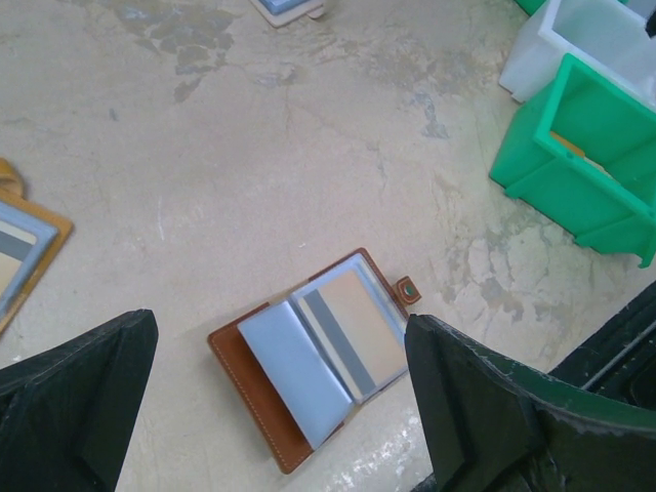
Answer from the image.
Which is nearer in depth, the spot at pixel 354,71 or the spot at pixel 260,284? spot at pixel 260,284
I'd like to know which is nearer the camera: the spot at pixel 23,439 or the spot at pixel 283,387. spot at pixel 23,439
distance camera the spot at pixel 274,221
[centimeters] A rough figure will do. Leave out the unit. 37
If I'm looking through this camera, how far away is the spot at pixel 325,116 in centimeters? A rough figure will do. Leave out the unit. 42
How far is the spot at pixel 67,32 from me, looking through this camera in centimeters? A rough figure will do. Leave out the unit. 36
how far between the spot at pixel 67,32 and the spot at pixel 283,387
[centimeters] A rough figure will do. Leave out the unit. 34
